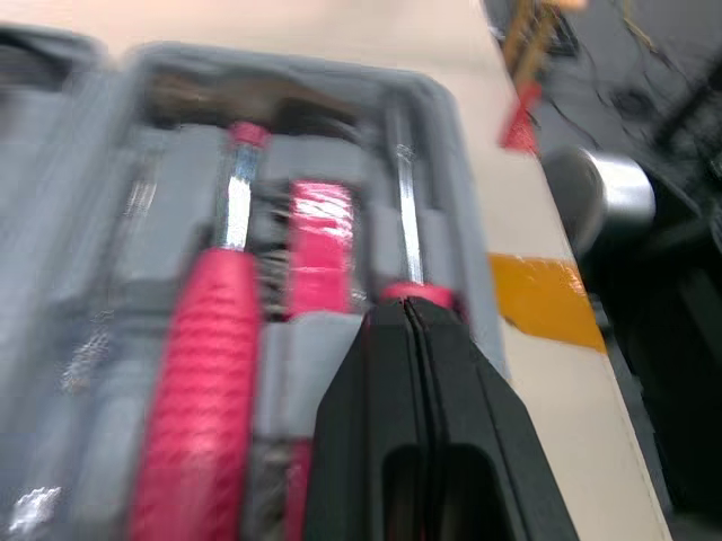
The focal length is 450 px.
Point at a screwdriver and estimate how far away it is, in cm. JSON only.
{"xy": [192, 472], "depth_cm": 8.3}
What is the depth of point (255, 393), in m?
0.100
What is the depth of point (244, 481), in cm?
8.9
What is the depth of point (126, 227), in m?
0.121
